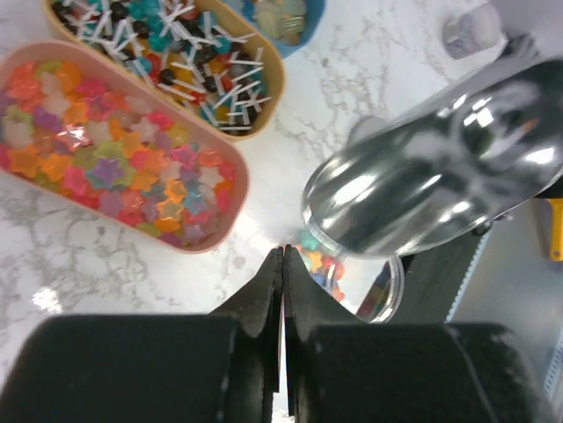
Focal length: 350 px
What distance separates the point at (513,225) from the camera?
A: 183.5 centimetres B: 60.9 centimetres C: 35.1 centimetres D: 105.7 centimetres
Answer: B
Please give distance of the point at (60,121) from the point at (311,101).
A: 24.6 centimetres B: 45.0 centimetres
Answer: A
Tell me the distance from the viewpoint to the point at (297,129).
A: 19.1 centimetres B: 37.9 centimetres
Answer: B
